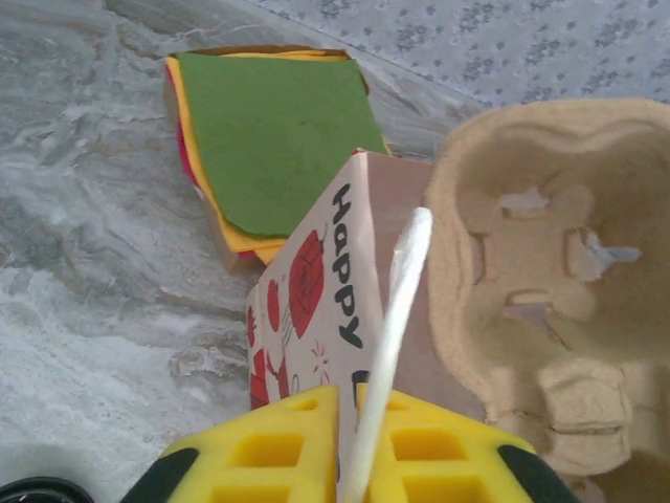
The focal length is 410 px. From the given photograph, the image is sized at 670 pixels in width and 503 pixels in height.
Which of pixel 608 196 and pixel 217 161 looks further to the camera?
pixel 217 161

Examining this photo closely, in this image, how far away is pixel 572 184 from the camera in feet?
0.513

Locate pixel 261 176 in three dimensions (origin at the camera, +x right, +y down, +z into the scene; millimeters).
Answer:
(-72, -69, 375)

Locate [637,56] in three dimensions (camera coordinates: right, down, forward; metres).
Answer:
(0.414, -0.273, 0.566)

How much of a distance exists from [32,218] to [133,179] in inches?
3.42

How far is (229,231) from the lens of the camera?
335 mm

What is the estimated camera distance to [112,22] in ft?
1.411

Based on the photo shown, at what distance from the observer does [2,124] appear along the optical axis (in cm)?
35.6

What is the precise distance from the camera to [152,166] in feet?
1.303

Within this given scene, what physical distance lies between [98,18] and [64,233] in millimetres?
242

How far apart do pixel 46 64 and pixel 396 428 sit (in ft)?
1.570

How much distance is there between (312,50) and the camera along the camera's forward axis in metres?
0.458

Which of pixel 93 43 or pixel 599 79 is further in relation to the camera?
pixel 599 79

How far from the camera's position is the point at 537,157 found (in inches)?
5.50

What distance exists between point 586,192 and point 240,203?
263 millimetres

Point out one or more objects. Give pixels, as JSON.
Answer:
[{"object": "white handle", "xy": [393, 313]}]

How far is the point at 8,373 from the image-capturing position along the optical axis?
0.993ft

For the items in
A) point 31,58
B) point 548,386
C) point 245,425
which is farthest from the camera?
point 31,58
